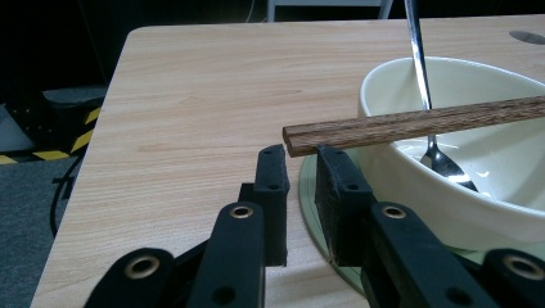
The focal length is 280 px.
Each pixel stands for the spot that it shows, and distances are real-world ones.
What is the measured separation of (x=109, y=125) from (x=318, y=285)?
0.195 metres

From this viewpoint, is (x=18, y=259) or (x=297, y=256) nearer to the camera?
(x=297, y=256)

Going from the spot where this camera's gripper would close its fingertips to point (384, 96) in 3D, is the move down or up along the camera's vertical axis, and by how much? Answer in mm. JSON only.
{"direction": "up", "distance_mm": 44}

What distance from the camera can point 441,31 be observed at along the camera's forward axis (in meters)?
0.404

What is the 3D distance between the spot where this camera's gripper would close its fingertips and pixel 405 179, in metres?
0.048

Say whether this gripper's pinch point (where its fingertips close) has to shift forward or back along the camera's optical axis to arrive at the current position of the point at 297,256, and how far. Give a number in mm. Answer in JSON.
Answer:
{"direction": "forward", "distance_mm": 41}

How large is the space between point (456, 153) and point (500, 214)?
4.06 inches

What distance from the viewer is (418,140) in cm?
19.4

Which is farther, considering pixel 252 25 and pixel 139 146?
pixel 252 25

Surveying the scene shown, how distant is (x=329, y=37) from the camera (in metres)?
0.365

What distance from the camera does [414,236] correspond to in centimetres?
6.2

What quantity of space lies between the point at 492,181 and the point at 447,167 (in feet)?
0.143

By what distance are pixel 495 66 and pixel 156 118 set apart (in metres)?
0.386

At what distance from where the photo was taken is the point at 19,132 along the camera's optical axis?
3.382 ft

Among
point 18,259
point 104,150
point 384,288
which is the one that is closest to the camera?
point 384,288

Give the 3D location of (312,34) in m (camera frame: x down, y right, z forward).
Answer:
(-0.160, 0.053, 0.370)

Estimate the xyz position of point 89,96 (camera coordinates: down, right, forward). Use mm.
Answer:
(-272, -868, 1310)

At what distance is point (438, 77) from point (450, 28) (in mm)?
308

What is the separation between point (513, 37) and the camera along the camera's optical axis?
39.9cm

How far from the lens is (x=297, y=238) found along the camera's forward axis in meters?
0.162

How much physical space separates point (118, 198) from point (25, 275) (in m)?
0.841

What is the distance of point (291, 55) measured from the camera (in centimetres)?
32.4

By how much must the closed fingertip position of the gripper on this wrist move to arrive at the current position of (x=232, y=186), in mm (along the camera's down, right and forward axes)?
(14, -37, 72)

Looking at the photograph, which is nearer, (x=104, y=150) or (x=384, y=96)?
(x=384, y=96)

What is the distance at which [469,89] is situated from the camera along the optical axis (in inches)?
7.10

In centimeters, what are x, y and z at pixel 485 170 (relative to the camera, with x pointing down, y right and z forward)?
(1.0, 14.0, 18.2)

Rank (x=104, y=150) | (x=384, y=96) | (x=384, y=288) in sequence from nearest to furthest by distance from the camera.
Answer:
(x=384, y=288), (x=384, y=96), (x=104, y=150)
